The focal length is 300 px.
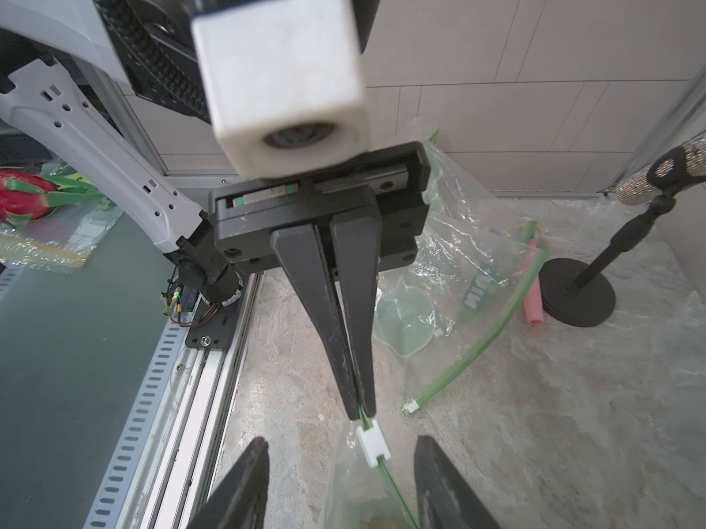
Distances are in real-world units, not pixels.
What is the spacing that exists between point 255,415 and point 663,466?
516mm

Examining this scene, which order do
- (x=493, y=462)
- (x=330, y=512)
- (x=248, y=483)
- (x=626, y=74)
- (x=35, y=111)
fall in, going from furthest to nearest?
(x=626, y=74) → (x=493, y=462) → (x=330, y=512) → (x=35, y=111) → (x=248, y=483)

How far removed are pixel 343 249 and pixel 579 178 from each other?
762 mm

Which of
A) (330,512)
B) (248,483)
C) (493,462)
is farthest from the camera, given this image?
(493,462)

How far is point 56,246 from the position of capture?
59.3 cm

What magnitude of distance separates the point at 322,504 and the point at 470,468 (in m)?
0.187

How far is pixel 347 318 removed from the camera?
5.11 inches

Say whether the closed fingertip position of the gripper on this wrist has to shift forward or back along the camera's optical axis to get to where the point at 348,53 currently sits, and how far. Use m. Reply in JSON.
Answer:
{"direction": "back", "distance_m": 0.036}

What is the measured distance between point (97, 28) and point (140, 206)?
0.719ft

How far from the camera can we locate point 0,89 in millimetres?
255

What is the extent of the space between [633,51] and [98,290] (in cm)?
98.9

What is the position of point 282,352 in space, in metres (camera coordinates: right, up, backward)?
(-0.113, -0.131, -0.457)

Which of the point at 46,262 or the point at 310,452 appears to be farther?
the point at 46,262

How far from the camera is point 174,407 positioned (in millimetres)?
411

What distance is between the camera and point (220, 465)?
0.371m

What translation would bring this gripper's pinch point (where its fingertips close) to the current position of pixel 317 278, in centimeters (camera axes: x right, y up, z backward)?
(-1.3, 4.9, -4.1)

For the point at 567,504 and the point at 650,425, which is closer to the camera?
the point at 567,504

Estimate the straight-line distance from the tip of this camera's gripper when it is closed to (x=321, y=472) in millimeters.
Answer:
334

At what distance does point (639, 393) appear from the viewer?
41.3cm

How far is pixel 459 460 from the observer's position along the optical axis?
1.210 ft

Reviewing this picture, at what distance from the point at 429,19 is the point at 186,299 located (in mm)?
581

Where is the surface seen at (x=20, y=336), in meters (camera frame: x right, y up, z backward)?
(-0.577, -0.116, -0.481)

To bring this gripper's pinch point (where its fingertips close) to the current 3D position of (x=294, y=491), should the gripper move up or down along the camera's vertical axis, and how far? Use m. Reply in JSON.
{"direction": "down", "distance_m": 0.208}

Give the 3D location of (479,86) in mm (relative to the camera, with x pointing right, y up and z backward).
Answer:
(227, 298, -566)

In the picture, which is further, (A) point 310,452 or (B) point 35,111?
(A) point 310,452

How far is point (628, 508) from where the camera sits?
0.341m

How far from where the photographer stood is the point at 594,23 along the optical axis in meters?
0.492
